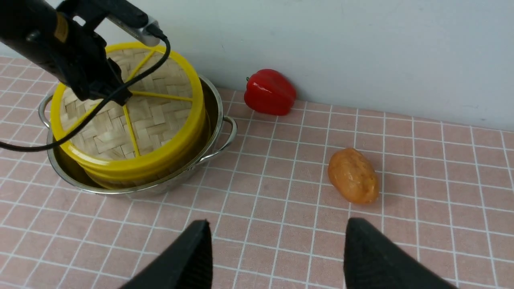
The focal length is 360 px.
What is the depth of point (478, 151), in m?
0.607
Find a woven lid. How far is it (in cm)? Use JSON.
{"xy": [137, 120], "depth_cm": 55.9}
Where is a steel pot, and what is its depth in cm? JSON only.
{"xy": [212, 104], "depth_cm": 62.2}
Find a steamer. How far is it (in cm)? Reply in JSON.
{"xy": [133, 174], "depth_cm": 52.9}
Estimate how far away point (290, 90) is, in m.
0.659
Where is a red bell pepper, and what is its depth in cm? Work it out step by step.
Pixel: (269, 92)
Edges: (246, 86), (297, 97)
Size in pixels = √((297 - 246)² + (97 - 86)²) = 52 px
Physical size ≈ 9.4 cm
Distance from the camera = focal length · physical size / size in pixels = 360 · 9.4 / 52 = 65.1 cm
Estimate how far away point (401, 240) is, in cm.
52.1
